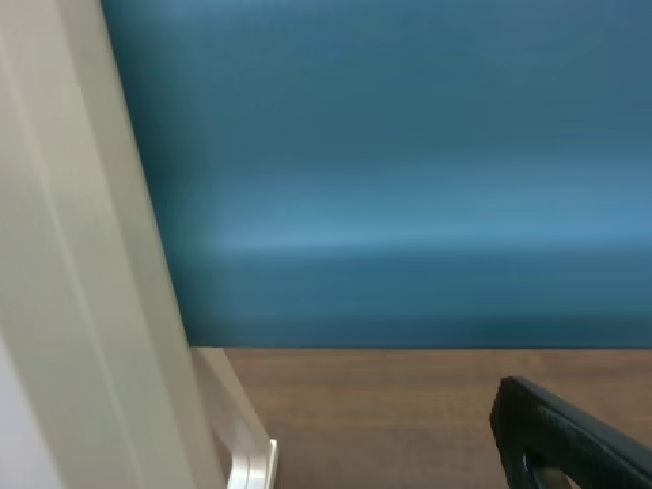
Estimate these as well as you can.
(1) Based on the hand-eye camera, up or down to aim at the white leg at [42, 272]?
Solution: It's up.
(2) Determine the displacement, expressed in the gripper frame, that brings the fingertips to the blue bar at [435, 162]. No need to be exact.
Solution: Should be 2 cm right, 5 cm up and 1 cm back.
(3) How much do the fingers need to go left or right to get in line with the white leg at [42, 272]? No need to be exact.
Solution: I'd say 3 cm left.
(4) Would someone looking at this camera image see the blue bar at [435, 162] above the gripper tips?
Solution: Yes.
